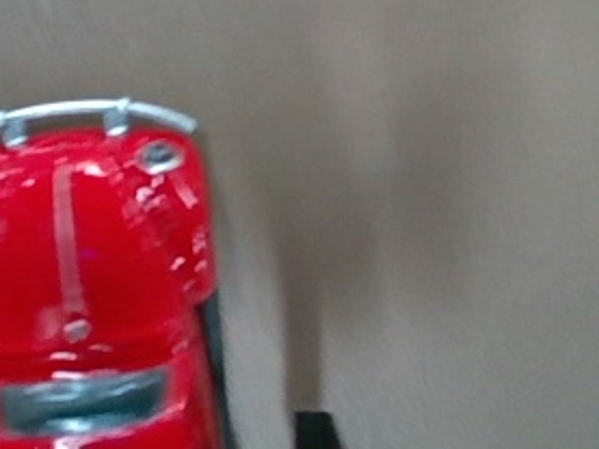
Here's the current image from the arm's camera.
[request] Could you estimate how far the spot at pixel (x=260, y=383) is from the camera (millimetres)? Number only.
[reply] 164
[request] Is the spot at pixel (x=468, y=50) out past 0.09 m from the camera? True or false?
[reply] True
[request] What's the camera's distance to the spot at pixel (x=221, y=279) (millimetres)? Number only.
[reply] 157
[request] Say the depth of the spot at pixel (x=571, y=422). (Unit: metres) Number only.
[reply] 0.178
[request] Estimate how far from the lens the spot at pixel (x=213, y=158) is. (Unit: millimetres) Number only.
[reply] 151
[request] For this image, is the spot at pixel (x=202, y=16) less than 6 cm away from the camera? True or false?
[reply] False
